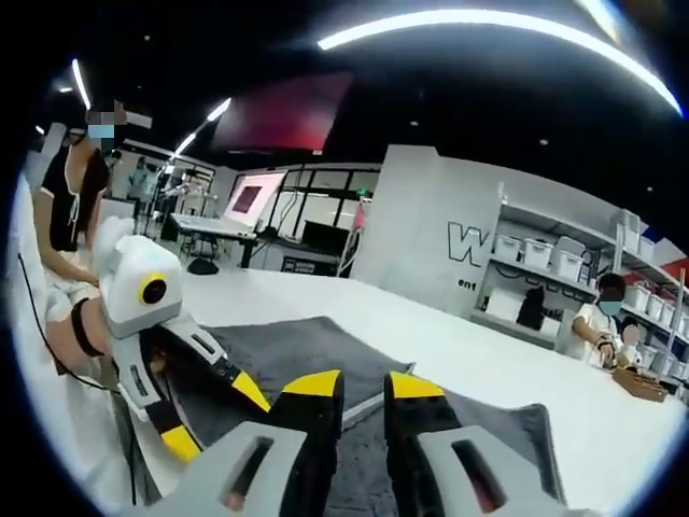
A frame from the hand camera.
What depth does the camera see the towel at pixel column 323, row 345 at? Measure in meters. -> About 0.353 m from the camera.
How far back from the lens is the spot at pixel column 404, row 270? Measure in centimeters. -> Around 285.5 cm.
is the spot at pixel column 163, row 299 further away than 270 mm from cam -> no
